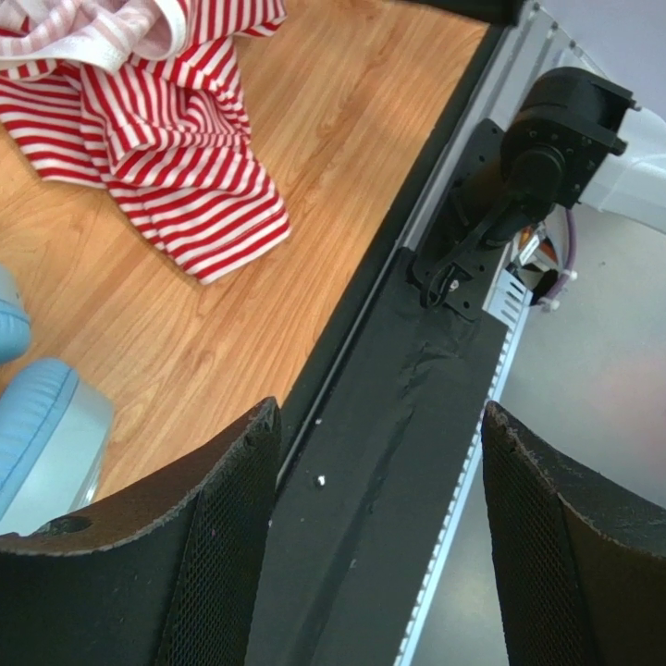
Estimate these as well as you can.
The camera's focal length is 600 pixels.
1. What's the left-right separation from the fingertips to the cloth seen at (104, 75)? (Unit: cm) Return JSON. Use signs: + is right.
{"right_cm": -15.5}
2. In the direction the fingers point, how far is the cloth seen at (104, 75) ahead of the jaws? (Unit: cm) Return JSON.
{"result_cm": 24.1}
